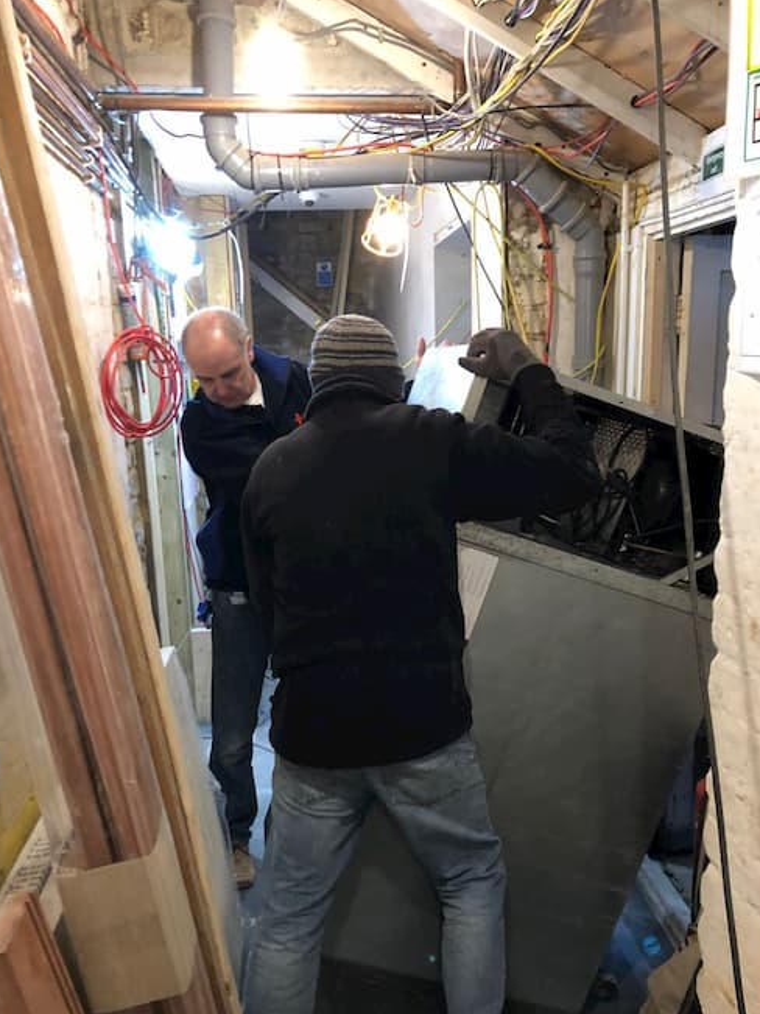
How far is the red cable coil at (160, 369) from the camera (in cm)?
256.1
